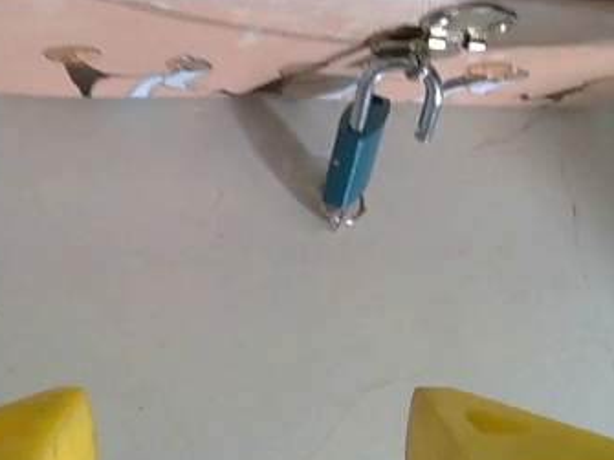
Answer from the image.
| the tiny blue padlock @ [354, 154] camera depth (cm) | 19.6 |
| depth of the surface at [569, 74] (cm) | 21.7 |
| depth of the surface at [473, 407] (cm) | 8.8 |
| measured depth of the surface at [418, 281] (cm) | 23.5 |
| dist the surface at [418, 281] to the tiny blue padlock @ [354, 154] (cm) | 5.8 |
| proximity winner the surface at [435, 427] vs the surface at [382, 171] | surface at [435, 427] |
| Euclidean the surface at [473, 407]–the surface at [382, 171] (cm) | 15.2 |
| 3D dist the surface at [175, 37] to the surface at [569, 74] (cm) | 12.4 |
